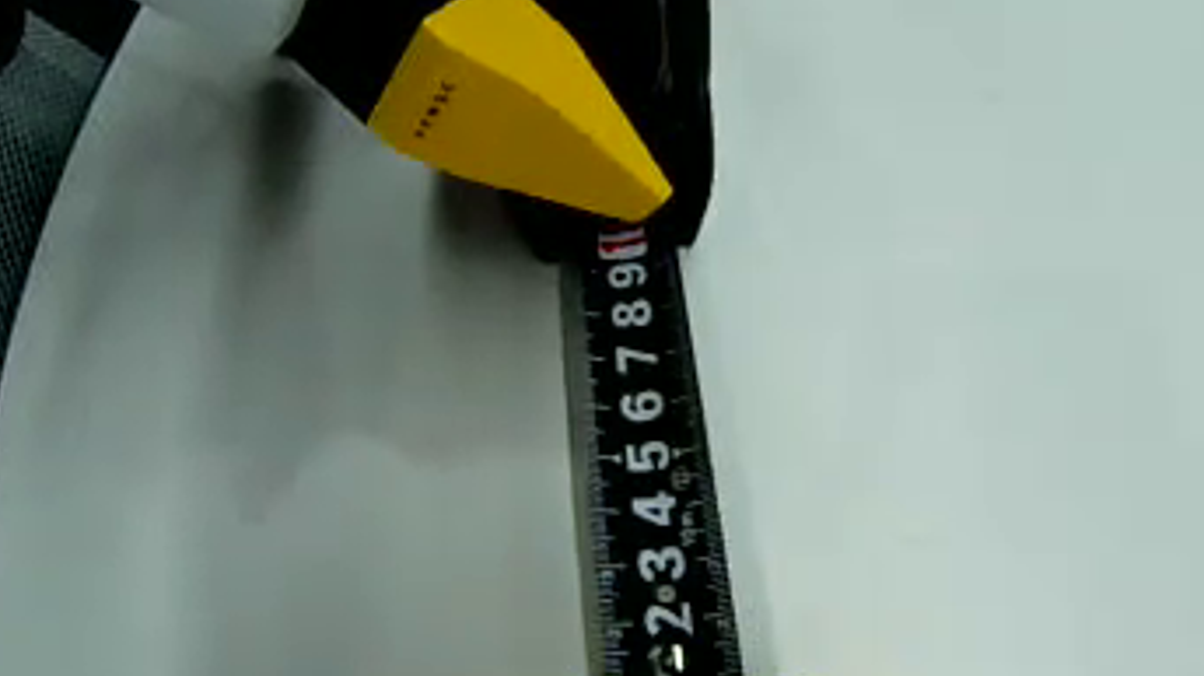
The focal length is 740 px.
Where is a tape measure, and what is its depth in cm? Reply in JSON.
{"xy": [670, 667], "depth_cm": 10.8}
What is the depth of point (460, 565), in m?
0.136
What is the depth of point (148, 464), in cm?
14.6
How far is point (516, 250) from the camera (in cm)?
16.7
